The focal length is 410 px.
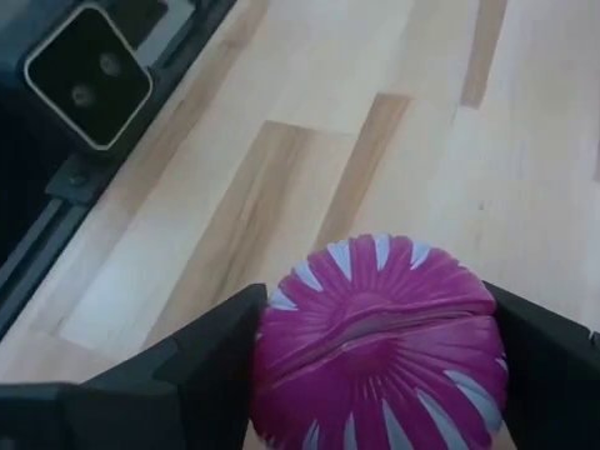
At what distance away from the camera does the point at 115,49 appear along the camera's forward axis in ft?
0.550

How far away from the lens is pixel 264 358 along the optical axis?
74 millimetres

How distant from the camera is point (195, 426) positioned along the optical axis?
6.5cm

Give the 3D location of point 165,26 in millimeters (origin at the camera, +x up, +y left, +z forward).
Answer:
(100, 68, 211)

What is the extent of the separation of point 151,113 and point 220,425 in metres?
0.157

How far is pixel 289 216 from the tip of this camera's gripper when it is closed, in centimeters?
5.6

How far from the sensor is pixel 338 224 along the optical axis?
148mm

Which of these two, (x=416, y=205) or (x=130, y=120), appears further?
(x=130, y=120)

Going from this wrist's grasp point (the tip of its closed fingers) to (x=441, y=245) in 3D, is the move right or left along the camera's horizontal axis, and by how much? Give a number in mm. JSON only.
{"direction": "right", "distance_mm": 30}

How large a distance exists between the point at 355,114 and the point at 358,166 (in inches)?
1.09

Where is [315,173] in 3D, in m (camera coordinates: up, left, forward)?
(0.021, -0.006, 0.162)

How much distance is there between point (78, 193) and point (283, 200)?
89 mm

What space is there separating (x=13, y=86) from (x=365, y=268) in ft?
0.451

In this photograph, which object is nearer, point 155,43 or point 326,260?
point 326,260

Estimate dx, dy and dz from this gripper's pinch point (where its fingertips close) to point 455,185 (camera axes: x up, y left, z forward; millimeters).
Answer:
(34, -39, 38)

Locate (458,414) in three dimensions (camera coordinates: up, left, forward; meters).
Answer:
(-0.032, -0.027, 0.066)

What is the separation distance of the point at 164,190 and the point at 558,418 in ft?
0.506

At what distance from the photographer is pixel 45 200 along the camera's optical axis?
18.1 centimetres

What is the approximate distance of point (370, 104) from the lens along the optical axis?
17.4 centimetres

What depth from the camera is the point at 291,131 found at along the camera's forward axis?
0.574ft

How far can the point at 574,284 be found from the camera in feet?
0.395

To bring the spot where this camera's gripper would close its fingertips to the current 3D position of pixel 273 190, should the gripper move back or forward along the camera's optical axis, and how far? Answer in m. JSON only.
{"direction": "forward", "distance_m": 0.054}

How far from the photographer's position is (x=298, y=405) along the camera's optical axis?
66mm

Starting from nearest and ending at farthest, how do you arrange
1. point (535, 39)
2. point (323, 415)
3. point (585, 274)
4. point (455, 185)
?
point (323, 415)
point (585, 274)
point (455, 185)
point (535, 39)

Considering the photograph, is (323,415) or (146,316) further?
(146,316)

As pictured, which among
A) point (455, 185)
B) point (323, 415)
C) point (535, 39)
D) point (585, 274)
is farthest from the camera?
point (535, 39)

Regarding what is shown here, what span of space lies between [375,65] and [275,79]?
0.047 metres
